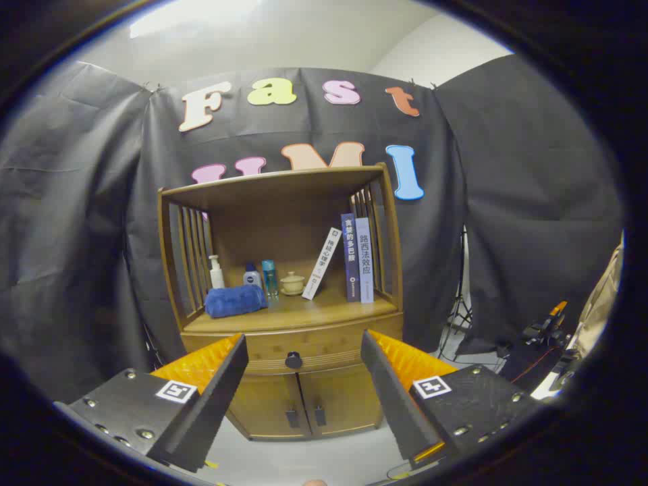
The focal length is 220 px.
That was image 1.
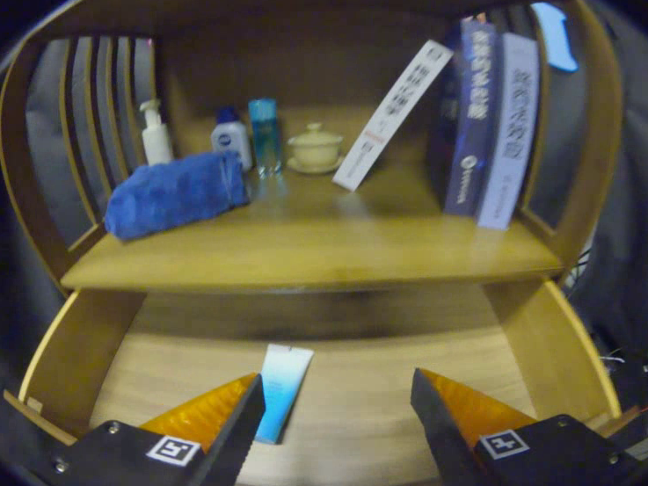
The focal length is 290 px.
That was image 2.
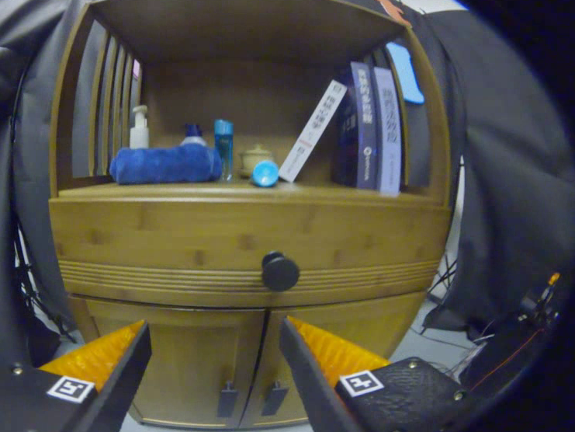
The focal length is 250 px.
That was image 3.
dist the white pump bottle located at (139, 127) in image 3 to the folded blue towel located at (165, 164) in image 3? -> It's about 16.5 centimetres.
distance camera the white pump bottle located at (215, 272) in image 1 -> It's roughly 66.3 centimetres from the lens.
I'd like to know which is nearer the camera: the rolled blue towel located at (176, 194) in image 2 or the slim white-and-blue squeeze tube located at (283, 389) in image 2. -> The slim white-and-blue squeeze tube, by the look of it.
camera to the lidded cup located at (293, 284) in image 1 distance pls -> 70.3 centimetres, roughly.
